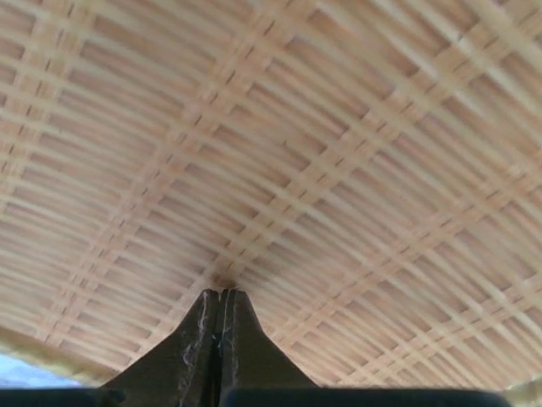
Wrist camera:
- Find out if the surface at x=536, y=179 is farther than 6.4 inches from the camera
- no
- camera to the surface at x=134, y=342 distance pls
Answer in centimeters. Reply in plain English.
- From the viewpoint of this photo, the surface at x=134, y=342 is 16.0 centimeters away.
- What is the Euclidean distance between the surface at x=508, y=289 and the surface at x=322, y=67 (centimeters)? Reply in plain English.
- The Euclidean distance from the surface at x=508, y=289 to the surface at x=322, y=67 measures 8.0 centimeters.
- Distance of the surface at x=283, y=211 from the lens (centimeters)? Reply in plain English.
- The surface at x=283, y=211 lies at roughly 13.0 centimeters from the camera.
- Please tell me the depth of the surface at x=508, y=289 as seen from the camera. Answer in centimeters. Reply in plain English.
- The distance between the lens and the surface at x=508, y=289 is 13.5 centimeters.
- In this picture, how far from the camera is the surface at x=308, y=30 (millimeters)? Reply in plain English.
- The camera sees the surface at x=308, y=30 at a depth of 97 millimeters.
